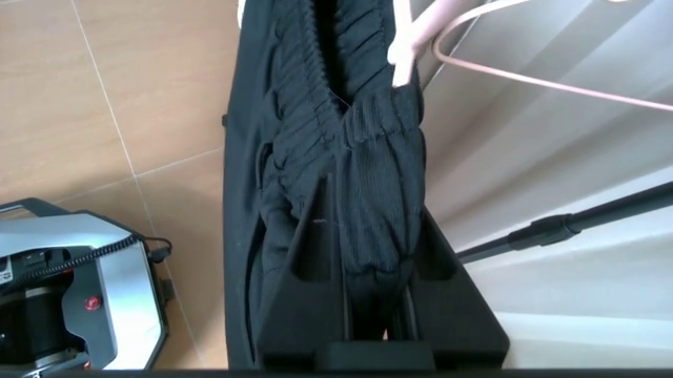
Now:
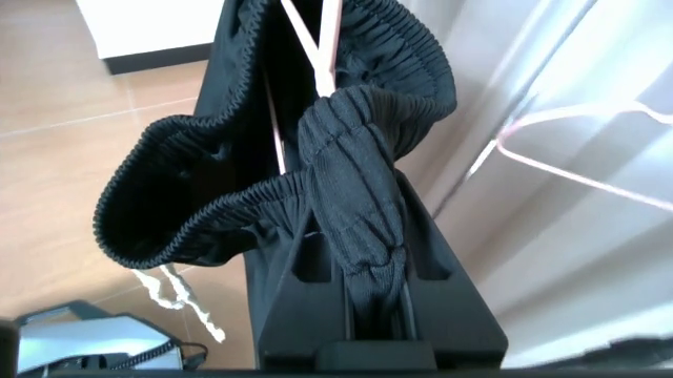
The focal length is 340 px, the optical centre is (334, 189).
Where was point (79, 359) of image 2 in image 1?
[42, 252]
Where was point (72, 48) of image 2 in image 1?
out of view
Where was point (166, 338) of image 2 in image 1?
[128, 233]
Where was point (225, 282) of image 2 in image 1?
[189, 184]
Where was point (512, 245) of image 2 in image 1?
[469, 147]
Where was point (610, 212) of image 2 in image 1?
[561, 111]
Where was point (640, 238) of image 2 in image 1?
[583, 136]
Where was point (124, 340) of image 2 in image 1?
[85, 234]
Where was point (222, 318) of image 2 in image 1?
[187, 218]
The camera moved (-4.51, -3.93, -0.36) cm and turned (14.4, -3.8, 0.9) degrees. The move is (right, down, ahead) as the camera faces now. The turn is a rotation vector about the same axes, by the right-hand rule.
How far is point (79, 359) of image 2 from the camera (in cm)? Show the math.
Match in image 1: (42, 252)
Lens distortion: too large to triangulate
Estimated depth ≈ 75.9 cm
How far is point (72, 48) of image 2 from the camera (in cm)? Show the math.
Match in image 1: out of view, so can't triangulate
Estimated depth ≈ 160.0 cm
